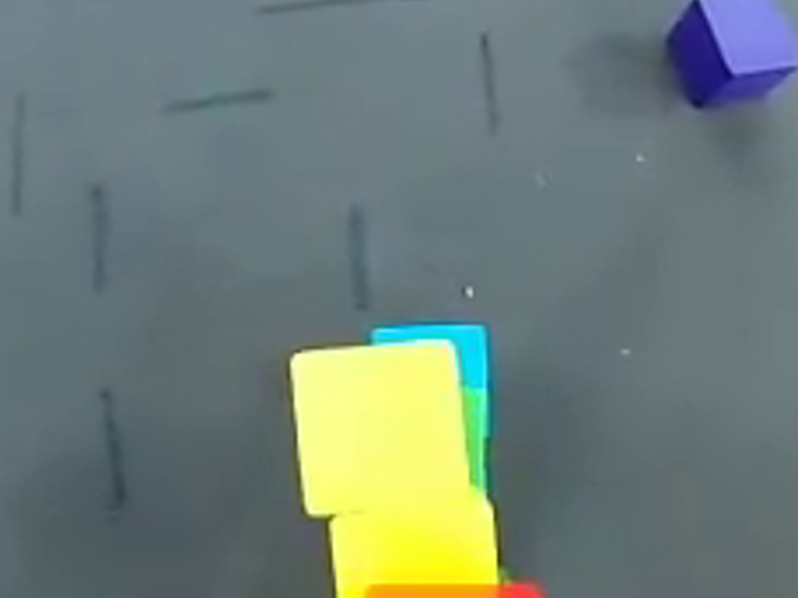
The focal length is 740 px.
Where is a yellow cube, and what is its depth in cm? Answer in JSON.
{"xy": [379, 407], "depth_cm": 13.3}
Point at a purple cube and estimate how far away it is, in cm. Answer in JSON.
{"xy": [736, 47], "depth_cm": 20.2}
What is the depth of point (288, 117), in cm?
22.3
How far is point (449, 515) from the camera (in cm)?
13.3
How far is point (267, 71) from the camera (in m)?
0.223
